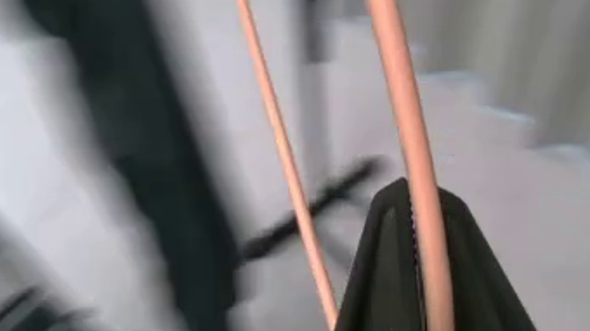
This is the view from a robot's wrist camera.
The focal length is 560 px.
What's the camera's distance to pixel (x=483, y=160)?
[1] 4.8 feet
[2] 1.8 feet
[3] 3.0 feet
1
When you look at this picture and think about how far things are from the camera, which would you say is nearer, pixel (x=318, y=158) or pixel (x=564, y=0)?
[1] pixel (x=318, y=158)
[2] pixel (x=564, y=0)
2
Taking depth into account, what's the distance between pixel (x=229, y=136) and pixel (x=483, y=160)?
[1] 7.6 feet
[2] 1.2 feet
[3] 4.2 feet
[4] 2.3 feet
4
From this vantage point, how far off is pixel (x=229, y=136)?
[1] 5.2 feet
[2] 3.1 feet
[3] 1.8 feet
1
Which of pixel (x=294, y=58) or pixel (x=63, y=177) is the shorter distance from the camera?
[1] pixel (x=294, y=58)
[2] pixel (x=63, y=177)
2
